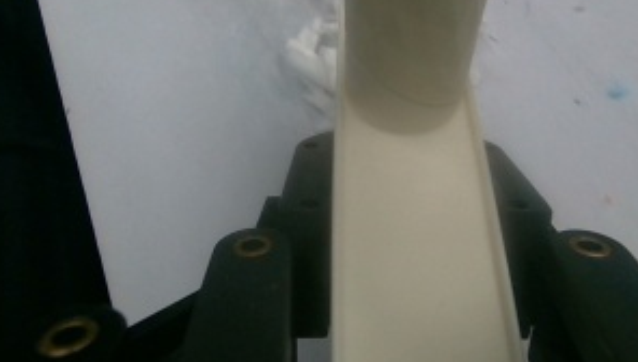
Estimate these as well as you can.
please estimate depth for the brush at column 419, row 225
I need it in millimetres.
Approx. 79 mm.
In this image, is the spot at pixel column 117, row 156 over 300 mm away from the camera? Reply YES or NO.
NO.
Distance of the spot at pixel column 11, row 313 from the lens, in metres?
Approx. 0.179 m.
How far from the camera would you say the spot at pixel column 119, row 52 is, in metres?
Approx. 0.201 m.
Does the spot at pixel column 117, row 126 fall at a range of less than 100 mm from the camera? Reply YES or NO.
NO.
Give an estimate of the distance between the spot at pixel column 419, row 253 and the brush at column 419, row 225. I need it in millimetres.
Approx. 5 mm.
